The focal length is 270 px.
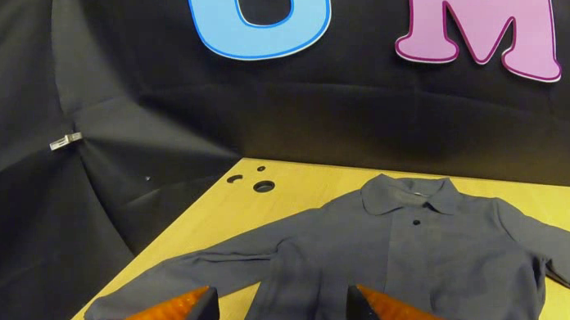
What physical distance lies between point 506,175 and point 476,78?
0.32 metres

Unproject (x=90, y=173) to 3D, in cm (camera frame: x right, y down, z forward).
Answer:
(-60.6, 3.6, 65.5)

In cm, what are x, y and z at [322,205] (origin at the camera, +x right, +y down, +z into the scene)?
(8.0, 11.1, 54.7)

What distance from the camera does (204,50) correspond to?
520mm

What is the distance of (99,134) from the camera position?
2.135 ft

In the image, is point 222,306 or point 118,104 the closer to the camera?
point 222,306

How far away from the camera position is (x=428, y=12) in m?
0.33

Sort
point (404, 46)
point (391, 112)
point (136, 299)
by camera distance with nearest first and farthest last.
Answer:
point (136, 299)
point (404, 46)
point (391, 112)

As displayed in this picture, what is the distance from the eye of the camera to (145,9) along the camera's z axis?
18.84 inches

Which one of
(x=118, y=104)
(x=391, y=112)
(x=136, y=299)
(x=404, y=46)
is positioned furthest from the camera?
(x=118, y=104)

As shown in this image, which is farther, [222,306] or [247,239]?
[247,239]

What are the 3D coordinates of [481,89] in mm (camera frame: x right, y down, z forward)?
(366, -157, 375)

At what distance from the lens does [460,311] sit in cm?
22.2

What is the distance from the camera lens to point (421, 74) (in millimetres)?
415

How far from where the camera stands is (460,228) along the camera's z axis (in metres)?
0.39

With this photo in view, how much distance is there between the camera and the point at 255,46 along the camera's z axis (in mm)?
472

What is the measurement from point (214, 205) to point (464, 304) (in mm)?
557

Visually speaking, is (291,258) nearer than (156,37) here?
Yes

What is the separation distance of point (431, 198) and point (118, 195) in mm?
869

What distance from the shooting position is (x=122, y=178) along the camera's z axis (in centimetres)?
70.9

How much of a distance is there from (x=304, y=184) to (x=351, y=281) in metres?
0.33

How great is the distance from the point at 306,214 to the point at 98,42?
0.81 m

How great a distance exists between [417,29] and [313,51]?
0.653ft
